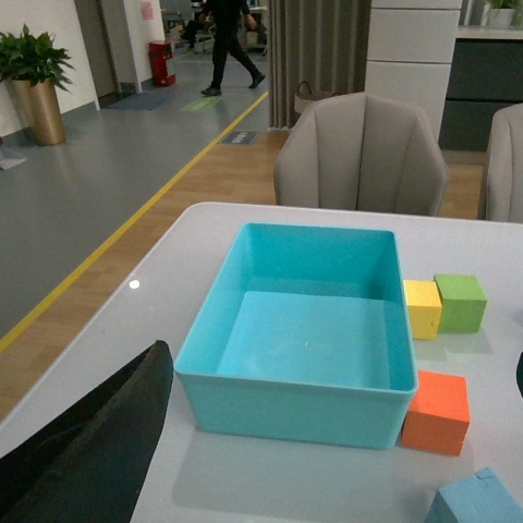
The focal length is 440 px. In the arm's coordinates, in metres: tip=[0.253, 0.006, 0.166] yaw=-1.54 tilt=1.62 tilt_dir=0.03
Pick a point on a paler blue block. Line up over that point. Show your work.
Paler blue block: at (479, 502)
Spot straight below the gripper: below the picture
Offset right in the picture ~ 0.147 m
Offset up in the picture ~ 0.149 m
Picture right, in the arm's axes = (cos(yaw), sin(yaw)) = (cos(-1.54), sin(-1.54)) = (0.031, -1.000)
Picture up, in the arm's axes = (-sin(yaw), cos(yaw)) = (1.000, 0.031)
Move = offset right * picture right + offset up * picture up = 0.147 * (0.031, -1.000) + 0.149 * (1.000, 0.031) = (0.154, -0.142) m
Target = tip + move = (0.253, 0.006) + (0.154, -0.142) = (0.407, -0.136) m
Distance to move = sqrt(0.154**2 + (-0.142)**2) = 0.209 m
Lined up already (within 0.02 m)? 0.209 >= 0.02, so no
